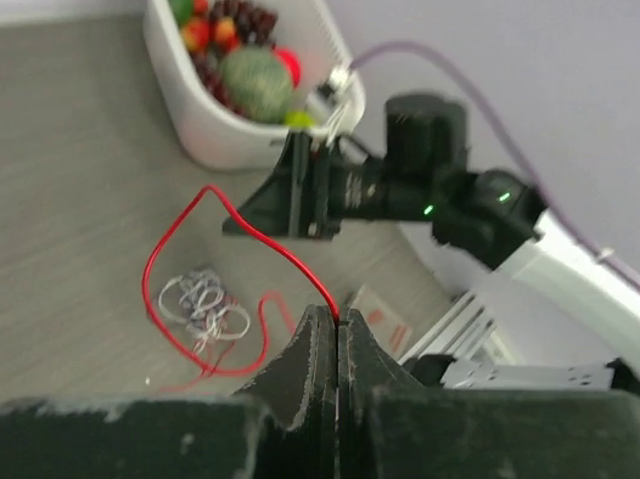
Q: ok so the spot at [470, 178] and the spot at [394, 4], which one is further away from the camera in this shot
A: The spot at [394, 4]
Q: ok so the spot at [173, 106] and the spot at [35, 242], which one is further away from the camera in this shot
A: The spot at [173, 106]
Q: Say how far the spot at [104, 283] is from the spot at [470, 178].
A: 44.5 centimeters
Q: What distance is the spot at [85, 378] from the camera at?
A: 53.8 centimeters
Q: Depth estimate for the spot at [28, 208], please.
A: 58.6 centimeters
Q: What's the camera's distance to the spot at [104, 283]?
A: 59.1 centimeters
